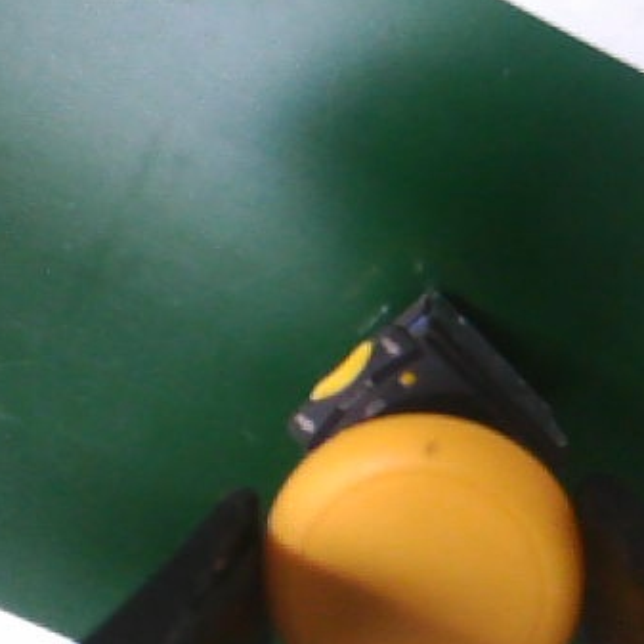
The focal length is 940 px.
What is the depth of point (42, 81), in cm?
17.1
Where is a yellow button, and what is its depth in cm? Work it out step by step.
Location: (425, 568)
Endpoints: (266, 571), (581, 571)
Apparent size = 581 - 266 = 315 px
Physical size: about 3.4 cm
Distance = focal length * physical size / apparent size = 940 * 3.4 / 315 = 10.1 cm
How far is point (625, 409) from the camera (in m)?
0.18
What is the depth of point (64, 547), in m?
0.19
